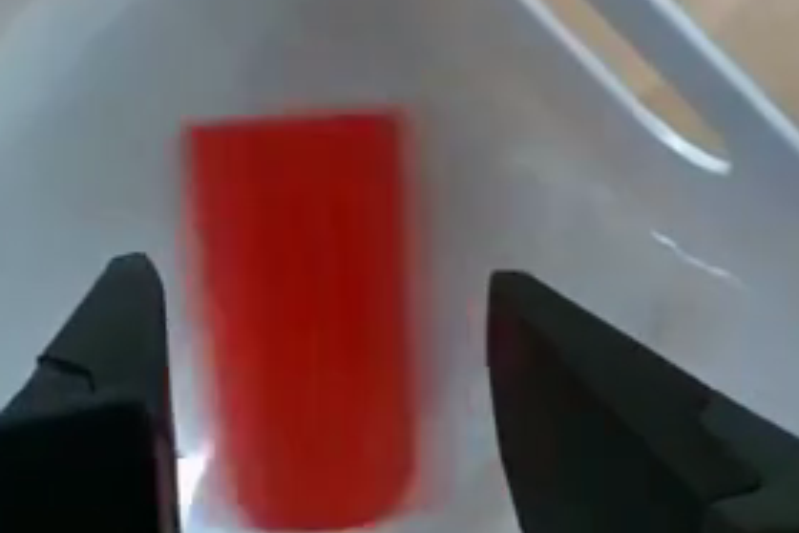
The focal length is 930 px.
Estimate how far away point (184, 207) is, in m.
0.167
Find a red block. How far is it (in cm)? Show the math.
Position in the image: (304, 322)
Edges: (289, 114), (320, 531)
Size in the image = √((320 - 289)² + (531 - 114)²) = 418 px
Actual size ≈ 6.7 cm
Depth = focal length · actual size / size in the image = 930 · 6.7 / 418 = 14.9 cm
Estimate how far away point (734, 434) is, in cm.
6.6
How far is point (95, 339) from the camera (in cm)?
8.1
